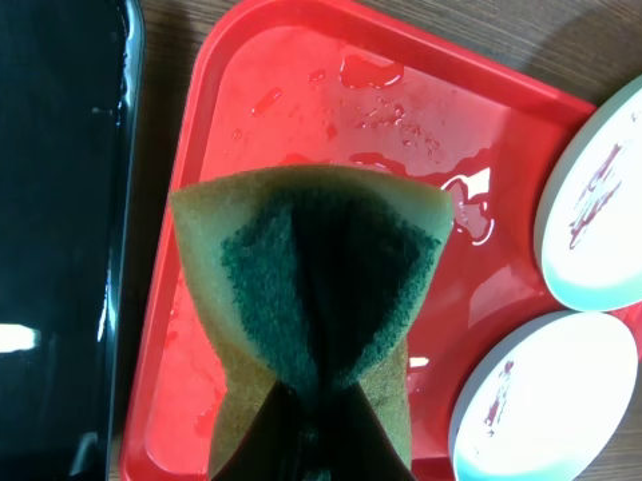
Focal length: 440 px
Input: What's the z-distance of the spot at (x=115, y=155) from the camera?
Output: 19.0 cm
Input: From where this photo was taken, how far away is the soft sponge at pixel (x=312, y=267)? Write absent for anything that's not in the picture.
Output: 8.3 cm
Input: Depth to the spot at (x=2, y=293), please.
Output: 19.6 cm
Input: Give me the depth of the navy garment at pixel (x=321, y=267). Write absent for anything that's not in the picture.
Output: absent
